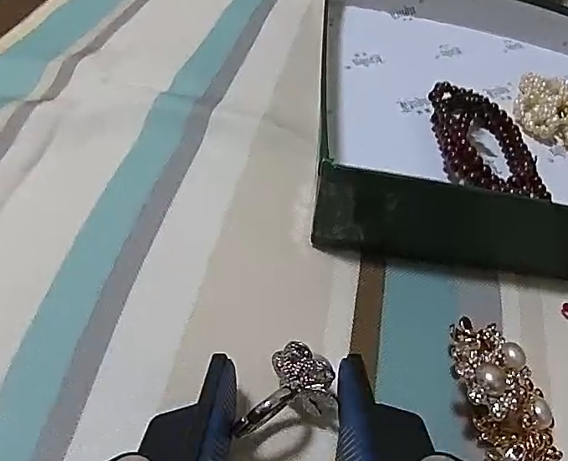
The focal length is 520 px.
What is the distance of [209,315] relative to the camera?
14.6 centimetres

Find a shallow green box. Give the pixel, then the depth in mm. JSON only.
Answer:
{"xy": [539, 232], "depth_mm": 150}

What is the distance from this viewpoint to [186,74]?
228 mm

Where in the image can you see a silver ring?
[284,398]

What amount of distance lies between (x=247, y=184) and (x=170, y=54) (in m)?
0.100

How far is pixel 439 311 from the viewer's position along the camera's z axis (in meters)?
0.154

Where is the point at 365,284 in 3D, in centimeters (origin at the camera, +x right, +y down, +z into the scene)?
(2.5, 1.7, 15.8)

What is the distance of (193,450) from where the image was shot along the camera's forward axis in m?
0.083

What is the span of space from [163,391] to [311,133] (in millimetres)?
122

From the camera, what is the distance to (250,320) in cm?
14.6

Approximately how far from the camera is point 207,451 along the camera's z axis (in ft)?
0.277

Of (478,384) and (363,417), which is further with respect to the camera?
(478,384)

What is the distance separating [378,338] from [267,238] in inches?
1.92

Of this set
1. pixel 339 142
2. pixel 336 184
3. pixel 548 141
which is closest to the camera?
pixel 336 184

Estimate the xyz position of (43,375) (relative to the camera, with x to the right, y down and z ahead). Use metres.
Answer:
(-0.066, 0.039, 0.126)

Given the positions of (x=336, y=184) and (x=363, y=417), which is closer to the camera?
(x=363, y=417)

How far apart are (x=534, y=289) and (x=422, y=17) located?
0.683 feet

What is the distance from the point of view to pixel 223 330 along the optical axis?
0.143 meters

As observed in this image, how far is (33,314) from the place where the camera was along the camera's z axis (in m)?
0.138

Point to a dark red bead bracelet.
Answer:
(489,144)
